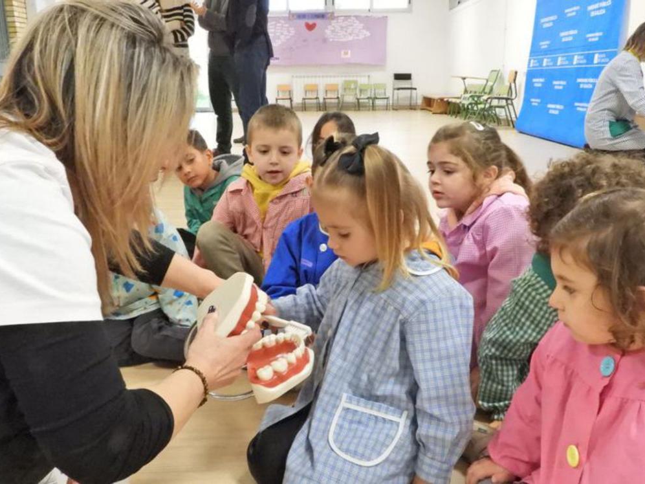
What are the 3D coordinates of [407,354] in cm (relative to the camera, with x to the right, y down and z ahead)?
(17, 23, 117)

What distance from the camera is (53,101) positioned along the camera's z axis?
0.75 m

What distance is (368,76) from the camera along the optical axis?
1354 centimetres

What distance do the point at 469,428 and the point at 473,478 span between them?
11cm

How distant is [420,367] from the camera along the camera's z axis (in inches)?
43.4

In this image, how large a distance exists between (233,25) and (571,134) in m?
4.29

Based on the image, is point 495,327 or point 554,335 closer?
point 554,335

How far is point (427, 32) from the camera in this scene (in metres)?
13.4

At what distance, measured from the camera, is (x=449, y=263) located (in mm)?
1252

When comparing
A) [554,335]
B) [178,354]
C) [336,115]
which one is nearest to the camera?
[554,335]

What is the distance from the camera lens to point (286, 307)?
1.41m

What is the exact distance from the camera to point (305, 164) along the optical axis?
2.17 meters

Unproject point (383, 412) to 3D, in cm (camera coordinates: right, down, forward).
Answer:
(12, 34, 116)

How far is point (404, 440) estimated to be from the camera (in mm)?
1135

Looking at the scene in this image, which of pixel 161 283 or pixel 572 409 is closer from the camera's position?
pixel 572 409

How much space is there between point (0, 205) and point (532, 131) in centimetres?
757

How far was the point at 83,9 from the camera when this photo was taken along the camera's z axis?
0.79m

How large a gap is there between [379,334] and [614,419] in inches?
17.5

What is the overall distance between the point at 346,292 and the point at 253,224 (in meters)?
0.96

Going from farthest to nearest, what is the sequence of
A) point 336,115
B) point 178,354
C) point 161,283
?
point 336,115 > point 178,354 > point 161,283

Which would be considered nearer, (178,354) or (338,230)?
(338,230)

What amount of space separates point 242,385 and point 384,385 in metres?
0.70

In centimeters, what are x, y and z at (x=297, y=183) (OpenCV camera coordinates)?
(-9, -21, 207)
